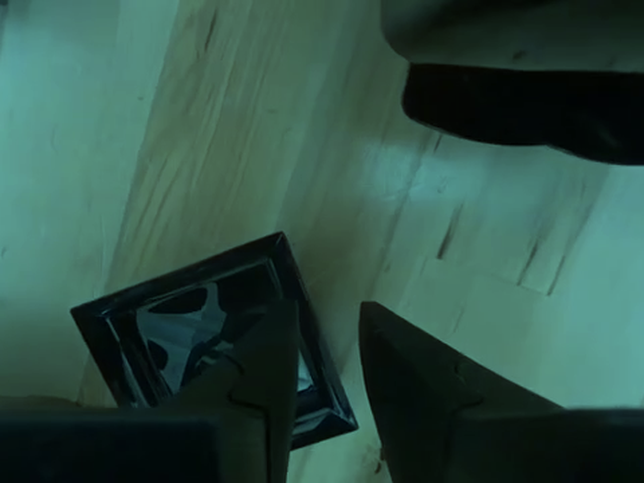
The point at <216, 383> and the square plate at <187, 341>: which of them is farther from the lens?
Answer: The square plate at <187, 341>
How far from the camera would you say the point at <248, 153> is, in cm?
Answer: 12.3 cm
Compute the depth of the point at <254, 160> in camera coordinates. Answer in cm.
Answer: 12.4 cm
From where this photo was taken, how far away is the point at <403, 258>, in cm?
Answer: 13.3 cm
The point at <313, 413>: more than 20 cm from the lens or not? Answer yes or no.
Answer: No
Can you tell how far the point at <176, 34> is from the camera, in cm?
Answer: 11.6 cm
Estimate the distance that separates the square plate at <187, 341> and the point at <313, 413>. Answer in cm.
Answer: 4.5 cm
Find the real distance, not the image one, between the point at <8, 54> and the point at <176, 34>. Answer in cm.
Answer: 4.7 cm
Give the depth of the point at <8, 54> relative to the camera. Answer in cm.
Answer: 11.3 cm
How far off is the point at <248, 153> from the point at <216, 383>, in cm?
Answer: 7.6 cm
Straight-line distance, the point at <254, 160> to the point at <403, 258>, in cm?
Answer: 5.3 cm
